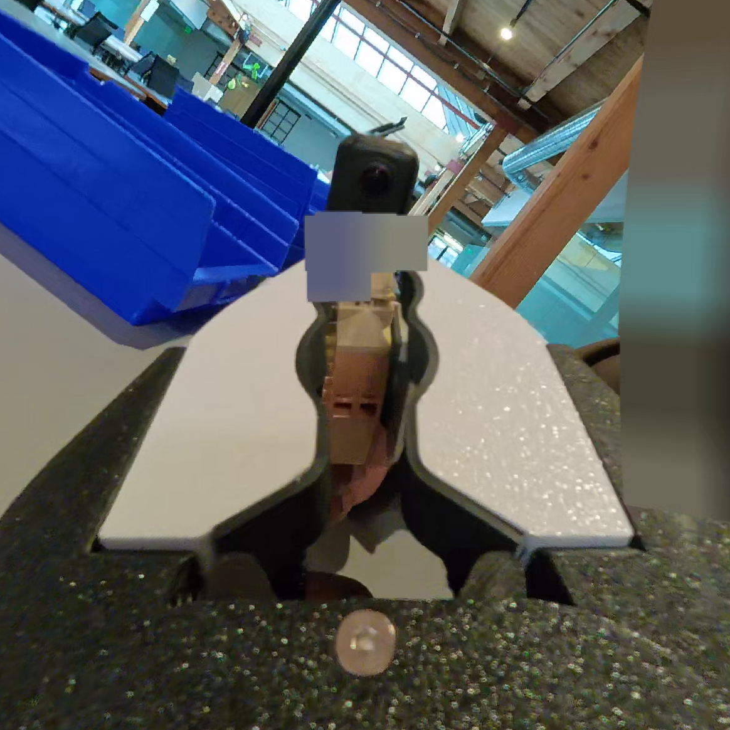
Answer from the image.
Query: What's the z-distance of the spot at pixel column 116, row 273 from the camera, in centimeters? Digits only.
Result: 32.3
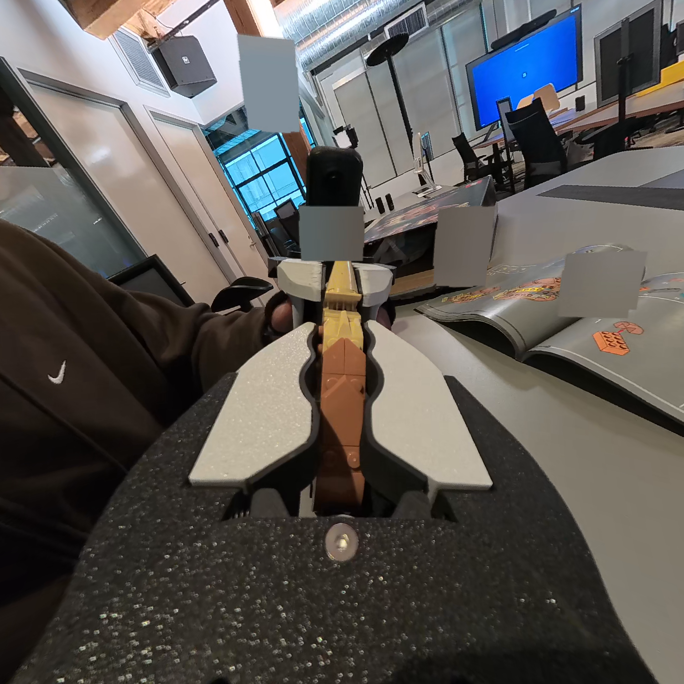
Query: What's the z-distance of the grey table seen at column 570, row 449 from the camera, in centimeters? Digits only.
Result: 16.0
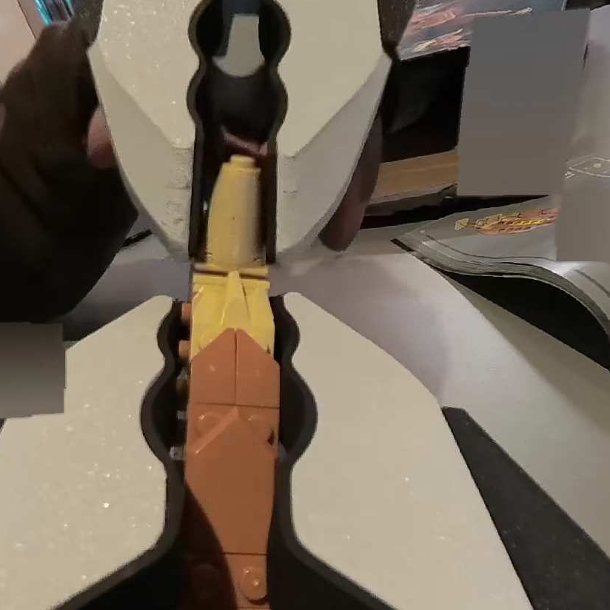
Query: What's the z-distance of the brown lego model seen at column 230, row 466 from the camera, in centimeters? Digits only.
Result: 9.6
